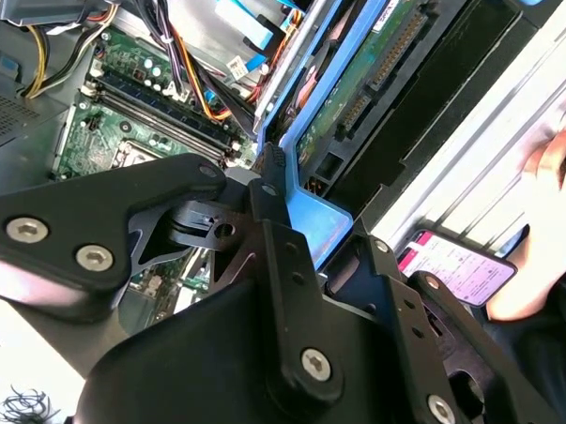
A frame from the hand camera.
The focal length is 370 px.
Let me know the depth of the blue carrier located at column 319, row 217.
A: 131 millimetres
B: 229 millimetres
A
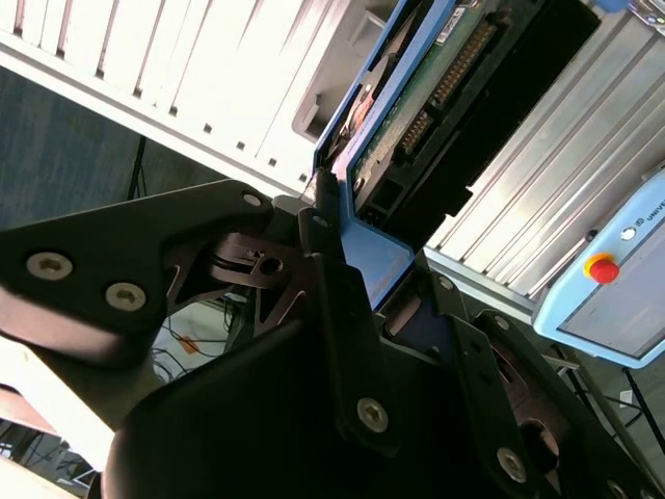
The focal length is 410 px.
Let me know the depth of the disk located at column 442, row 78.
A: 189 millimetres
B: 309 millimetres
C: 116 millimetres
C
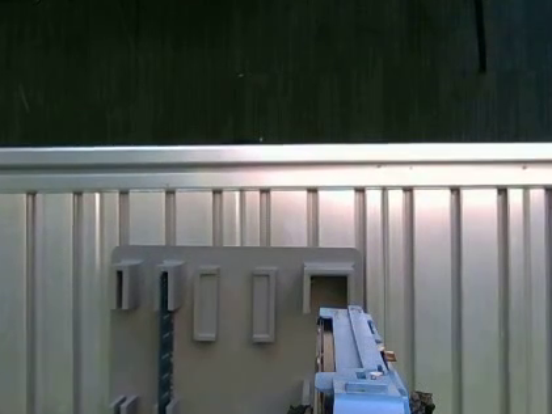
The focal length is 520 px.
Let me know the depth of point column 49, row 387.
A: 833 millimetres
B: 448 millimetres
B
